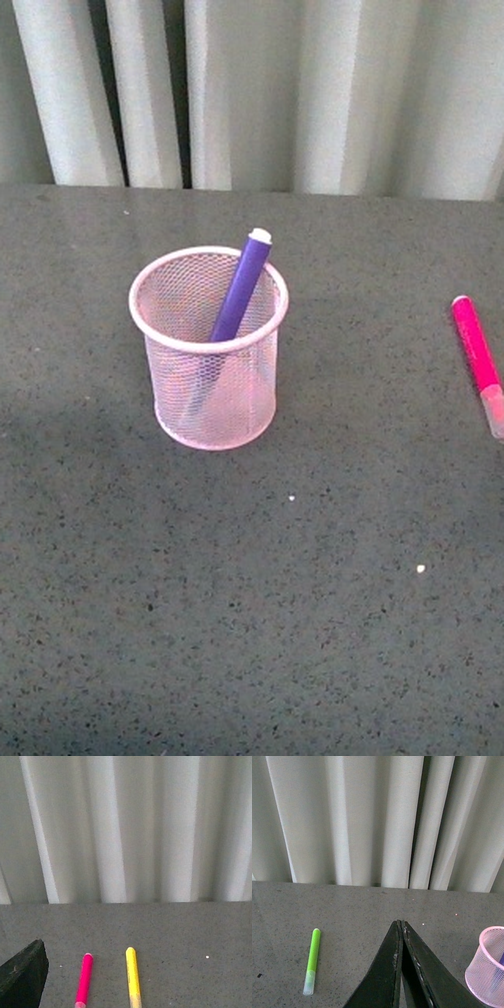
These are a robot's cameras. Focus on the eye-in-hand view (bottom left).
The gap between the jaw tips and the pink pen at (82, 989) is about 381 mm.
